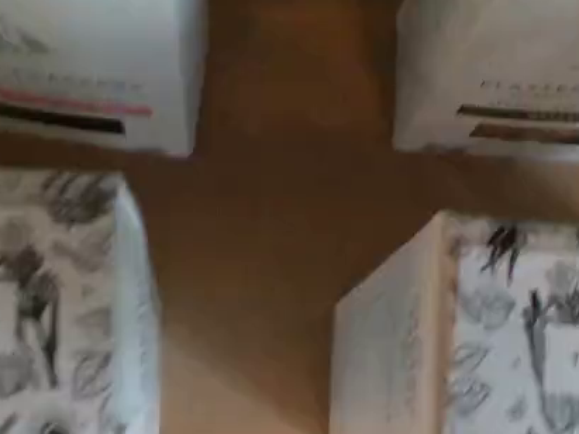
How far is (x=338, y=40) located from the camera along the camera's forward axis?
402mm

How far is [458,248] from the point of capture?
7.40 inches

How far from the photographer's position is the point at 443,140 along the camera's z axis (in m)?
0.373

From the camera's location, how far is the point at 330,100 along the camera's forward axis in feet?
1.297

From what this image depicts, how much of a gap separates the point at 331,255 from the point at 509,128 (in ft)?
0.301

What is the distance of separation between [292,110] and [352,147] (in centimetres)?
3.2

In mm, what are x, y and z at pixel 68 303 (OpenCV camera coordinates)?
(-46, 18, 175)

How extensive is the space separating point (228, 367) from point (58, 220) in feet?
0.637

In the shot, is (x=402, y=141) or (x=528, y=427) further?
(x=402, y=141)

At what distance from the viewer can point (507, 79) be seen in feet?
1.014

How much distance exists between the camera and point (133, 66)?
0.286m

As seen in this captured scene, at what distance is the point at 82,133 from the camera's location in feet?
1.169

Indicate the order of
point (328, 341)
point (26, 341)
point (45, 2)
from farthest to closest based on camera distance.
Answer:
point (328, 341) > point (45, 2) > point (26, 341)

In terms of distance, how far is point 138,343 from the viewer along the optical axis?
19.3 cm

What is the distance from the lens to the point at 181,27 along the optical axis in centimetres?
27.0

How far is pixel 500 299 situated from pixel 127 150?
22.6 cm

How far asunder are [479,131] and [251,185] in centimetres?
10.1

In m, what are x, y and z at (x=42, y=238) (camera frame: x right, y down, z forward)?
(-0.052, 0.005, 0.177)

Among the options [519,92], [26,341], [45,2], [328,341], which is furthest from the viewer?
[328,341]

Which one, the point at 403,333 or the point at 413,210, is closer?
the point at 403,333

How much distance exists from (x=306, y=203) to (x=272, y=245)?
2.5 cm

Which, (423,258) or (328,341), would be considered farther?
(328,341)

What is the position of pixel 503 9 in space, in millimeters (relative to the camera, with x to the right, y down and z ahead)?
(63, -61, 260)
